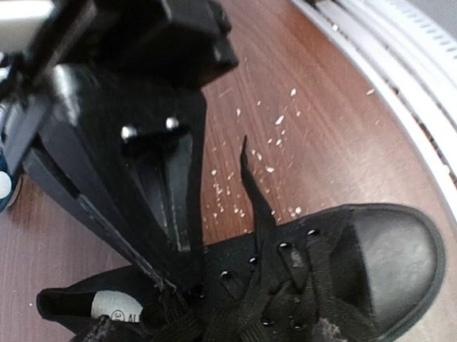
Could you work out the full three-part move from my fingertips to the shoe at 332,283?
2.2 inches right, 0.1 inches up, 0.9 inches forward

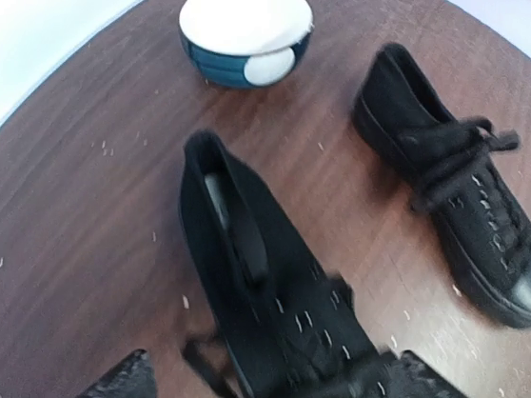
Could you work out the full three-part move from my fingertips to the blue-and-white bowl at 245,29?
0.8 inches left, 4.7 inches up, 7.6 inches forward

